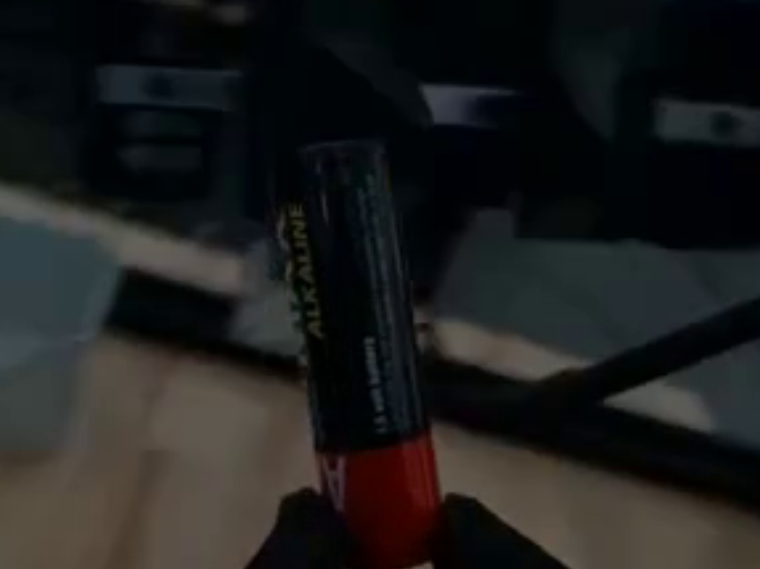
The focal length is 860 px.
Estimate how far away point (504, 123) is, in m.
0.216
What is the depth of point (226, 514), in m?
0.478
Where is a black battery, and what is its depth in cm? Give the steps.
Pixel: (356, 297)
Edge pixels: (305, 365), (418, 346)
Size in the image = √((418 − 305)² + (365 − 346)²) = 115 px
Actual size ≈ 1.4 cm
Distance from the camera = focal length × actual size / size in the image = 860 × 1.4 / 115 = 10.5 cm
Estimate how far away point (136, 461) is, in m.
0.493
